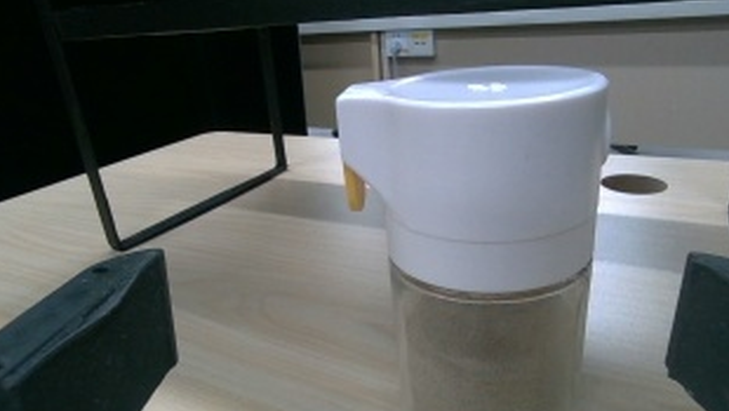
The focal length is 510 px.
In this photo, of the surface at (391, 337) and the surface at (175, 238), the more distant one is the surface at (175, 238).
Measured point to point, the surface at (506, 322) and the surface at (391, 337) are 12.2 cm apart.
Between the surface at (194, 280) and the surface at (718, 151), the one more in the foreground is the surface at (194, 280).
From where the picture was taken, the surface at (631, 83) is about 148.8 cm away.
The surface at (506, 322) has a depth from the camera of 13.3 cm.
